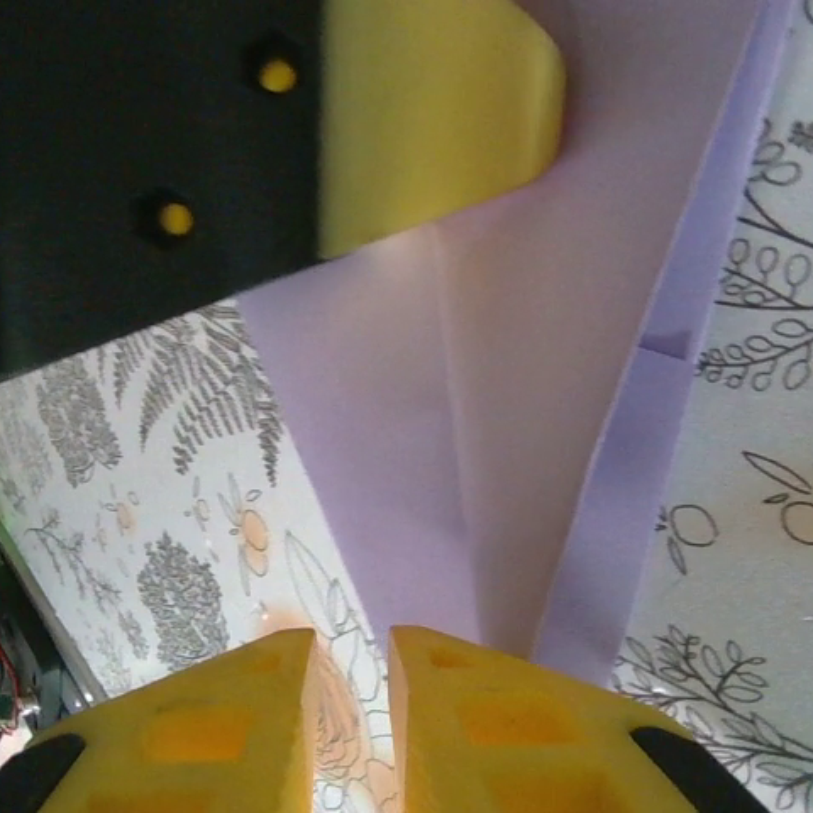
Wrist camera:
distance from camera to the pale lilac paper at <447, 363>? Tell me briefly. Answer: Maybe 10.9 cm.
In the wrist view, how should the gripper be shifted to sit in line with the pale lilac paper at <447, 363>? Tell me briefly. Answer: Go 1.6 cm to the right and 3.2 cm up.
